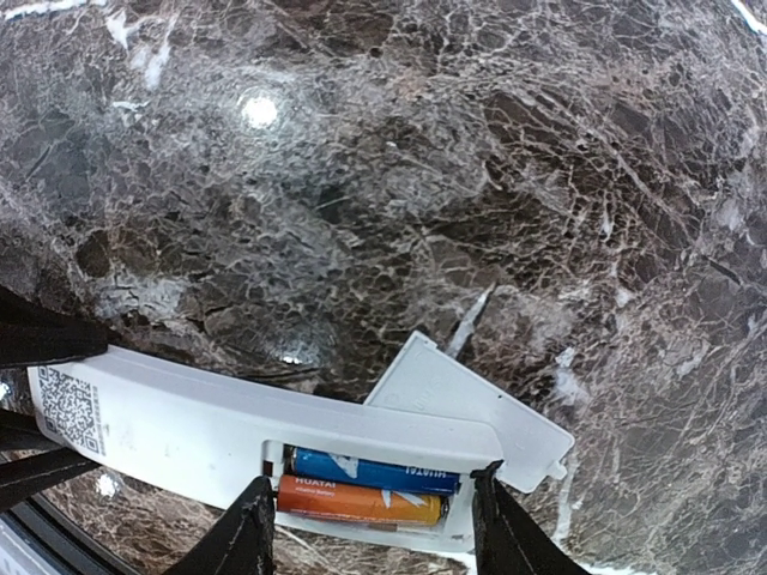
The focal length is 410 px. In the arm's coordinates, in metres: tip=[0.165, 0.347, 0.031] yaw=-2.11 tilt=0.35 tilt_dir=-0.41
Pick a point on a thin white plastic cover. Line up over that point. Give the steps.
Thin white plastic cover: at (424, 382)
Where the gripper would land: (373, 495)
Gap right in the image ≈ 0.014 m
Gap up in the image ≈ 0.023 m
Image right, in the arm's axes = (cos(yaw), sin(yaw)) = (cos(-2.11), sin(-2.11)) = (-0.513, -0.858)
Image up, in the arm's axes = (-sin(yaw), cos(yaw)) = (0.858, -0.513)
Move = gap right × image right + gap up × image up = 0.014 × (-0.513, -0.858) + 0.023 × (0.858, -0.513) = (0.013, -0.024) m
Goal = tip + move = (0.165, 0.347) + (0.013, -0.024) = (0.178, 0.323) m
Length of the move = √(0.013² + (-0.024)²) = 0.027 m
Lined up already (within 0.02 m)? 0.027 ≥ 0.02, so no
